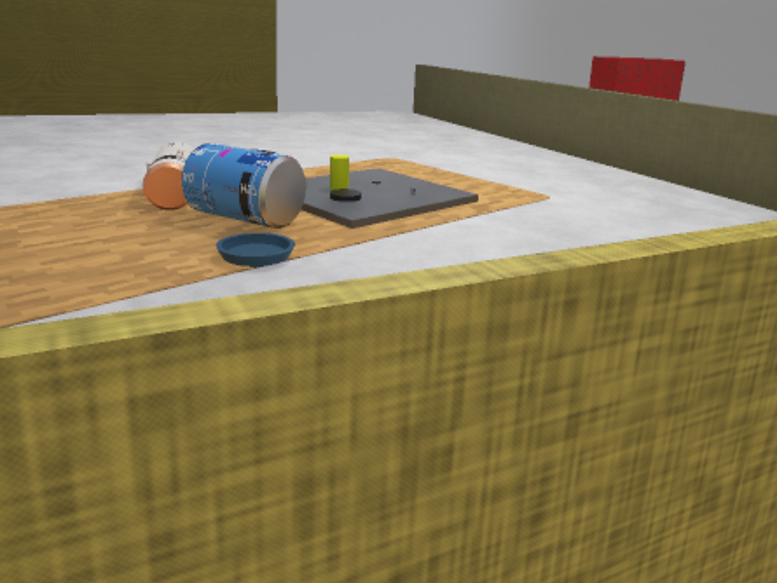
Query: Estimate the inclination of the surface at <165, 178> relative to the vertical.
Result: 0 deg
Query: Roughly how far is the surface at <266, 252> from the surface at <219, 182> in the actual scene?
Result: 10.9 centimeters
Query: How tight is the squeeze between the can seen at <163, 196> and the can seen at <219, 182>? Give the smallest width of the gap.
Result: 0.9 centimeters
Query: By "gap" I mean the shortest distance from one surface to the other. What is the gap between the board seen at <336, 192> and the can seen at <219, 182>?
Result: 2.6 centimeters
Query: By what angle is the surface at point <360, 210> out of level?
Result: 3 deg
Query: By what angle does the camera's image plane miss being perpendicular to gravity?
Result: 68 deg
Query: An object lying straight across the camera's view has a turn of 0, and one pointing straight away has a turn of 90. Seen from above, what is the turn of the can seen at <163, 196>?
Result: 78 deg
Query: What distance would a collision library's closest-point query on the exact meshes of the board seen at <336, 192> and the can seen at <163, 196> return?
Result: 6.6 centimeters
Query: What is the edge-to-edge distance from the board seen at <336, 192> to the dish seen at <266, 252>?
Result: 9.0 centimeters
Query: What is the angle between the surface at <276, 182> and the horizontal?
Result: 89 deg
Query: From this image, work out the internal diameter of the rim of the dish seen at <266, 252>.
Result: 6.0 centimeters
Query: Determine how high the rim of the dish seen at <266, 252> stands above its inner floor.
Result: 0.8 centimeters
